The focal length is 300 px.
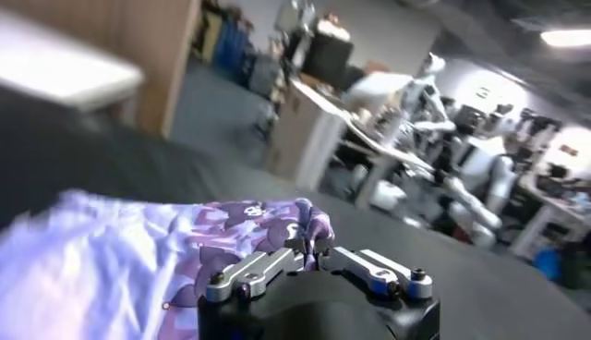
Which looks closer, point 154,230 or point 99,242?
point 99,242

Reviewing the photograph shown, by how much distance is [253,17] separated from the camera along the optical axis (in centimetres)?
616.2

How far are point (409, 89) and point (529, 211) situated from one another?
2169 mm

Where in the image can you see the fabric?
[249, 226]

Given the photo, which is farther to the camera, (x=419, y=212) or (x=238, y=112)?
(x=238, y=112)

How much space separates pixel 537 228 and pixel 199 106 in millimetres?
4087

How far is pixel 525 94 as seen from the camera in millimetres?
5940

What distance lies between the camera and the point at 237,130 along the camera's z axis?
351.8cm

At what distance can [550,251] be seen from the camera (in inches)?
122.89

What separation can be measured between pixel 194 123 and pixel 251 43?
3870 millimetres

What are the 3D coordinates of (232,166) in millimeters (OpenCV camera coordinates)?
(-123, -8, 585)

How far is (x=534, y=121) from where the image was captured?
90.37 inches

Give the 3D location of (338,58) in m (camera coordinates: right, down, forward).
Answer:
(0.298, -0.788, 2.129)

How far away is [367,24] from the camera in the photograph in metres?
6.303

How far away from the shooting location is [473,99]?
6284mm

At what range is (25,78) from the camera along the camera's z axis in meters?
0.596

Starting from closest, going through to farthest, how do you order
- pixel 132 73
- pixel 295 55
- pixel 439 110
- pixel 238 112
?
pixel 132 73 → pixel 439 110 → pixel 295 55 → pixel 238 112

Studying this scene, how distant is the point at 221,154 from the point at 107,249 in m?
2.534
